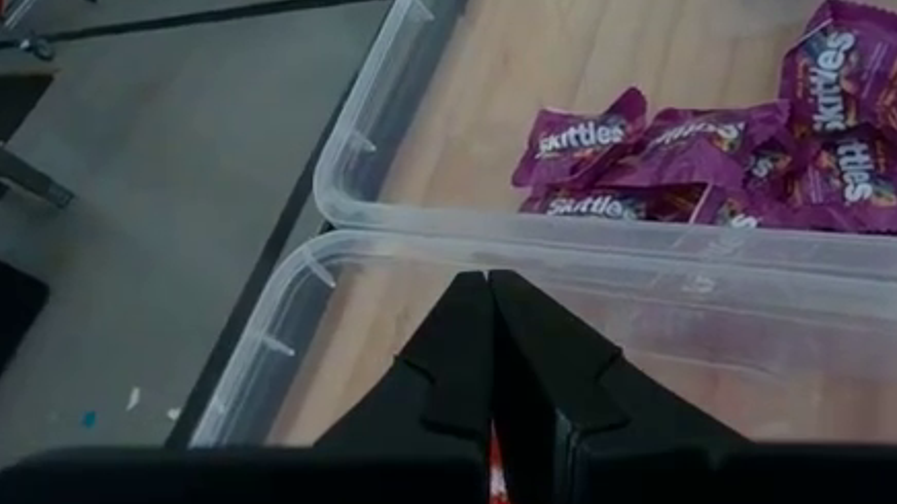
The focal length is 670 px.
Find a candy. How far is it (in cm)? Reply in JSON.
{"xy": [579, 142], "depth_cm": 38.3}
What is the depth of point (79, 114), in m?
2.869
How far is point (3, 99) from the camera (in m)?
3.389
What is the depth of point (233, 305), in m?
1.766
